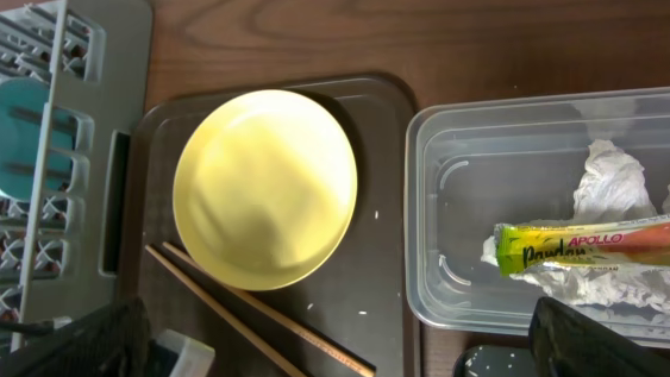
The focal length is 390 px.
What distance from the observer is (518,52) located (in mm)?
329

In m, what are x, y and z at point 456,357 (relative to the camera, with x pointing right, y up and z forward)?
(0.096, -0.134, 0.305)

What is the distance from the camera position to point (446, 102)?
339mm

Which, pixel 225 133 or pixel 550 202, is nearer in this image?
pixel 550 202

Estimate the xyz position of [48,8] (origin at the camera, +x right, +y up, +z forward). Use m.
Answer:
(-0.287, 0.180, 0.382)

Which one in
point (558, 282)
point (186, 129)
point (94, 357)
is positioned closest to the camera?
point (94, 357)

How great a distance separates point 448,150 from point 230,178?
0.688ft

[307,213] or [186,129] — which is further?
[186,129]

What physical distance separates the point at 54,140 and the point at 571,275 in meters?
0.438

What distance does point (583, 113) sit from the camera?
257 mm

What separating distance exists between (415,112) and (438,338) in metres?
0.193

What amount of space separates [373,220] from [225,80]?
219 millimetres

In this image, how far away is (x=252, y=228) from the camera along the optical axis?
37.1 cm

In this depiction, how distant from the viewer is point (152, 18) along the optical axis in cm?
45.6

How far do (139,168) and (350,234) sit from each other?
0.246m

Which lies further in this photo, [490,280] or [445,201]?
[445,201]

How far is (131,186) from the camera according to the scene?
0.415 m

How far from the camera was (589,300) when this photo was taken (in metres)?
0.261

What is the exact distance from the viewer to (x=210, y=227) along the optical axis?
1.257 feet

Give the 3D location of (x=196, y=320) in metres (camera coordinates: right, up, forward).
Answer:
(-0.134, -0.129, 0.374)

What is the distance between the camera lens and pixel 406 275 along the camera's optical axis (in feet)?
1.014

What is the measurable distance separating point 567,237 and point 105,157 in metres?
0.419

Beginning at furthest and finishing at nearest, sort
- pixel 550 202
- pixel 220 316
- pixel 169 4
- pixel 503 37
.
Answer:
1. pixel 169 4
2. pixel 220 316
3. pixel 503 37
4. pixel 550 202
